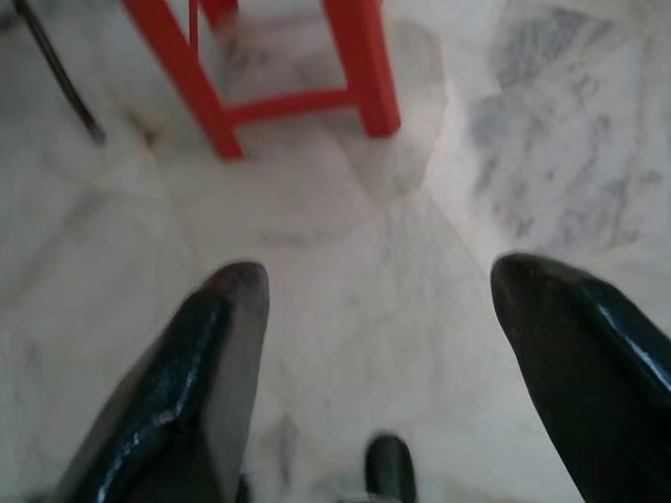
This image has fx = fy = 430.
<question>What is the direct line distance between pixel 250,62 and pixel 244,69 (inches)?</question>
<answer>0.7 inches</answer>
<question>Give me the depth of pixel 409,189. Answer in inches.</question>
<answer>29.3 inches</answer>
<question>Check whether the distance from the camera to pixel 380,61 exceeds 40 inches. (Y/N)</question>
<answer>N</answer>
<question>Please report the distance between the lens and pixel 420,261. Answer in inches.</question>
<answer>28.0 inches</answer>
